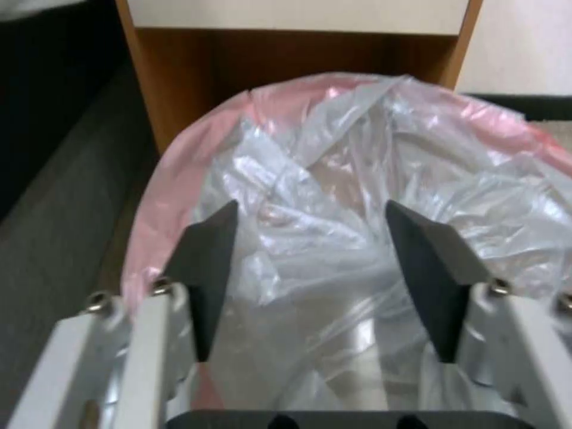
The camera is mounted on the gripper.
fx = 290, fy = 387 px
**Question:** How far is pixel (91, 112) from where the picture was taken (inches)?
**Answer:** 17.7 inches.

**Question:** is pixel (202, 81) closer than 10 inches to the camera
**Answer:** Nope.

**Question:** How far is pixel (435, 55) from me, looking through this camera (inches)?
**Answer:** 14.4 inches.

